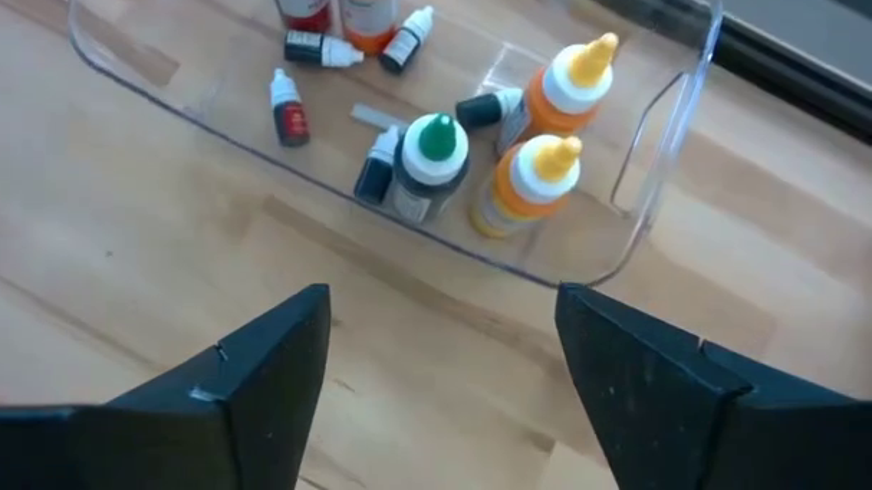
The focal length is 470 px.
**left or right for the white cap @ [344, 56]
[1] left [2] right**
1

**The small red-labelled bottle @ [292, 130] — how far ahead of the fingertips along the approach axis?
[1] 39 cm [2] 18 cm**
2

**how do i move the hand so it points straight at the small red-labelled bottle @ [292, 130], left/right and up/down
[1] 8 cm right, 2 cm up [2] 8 cm left, 2 cm up**
2

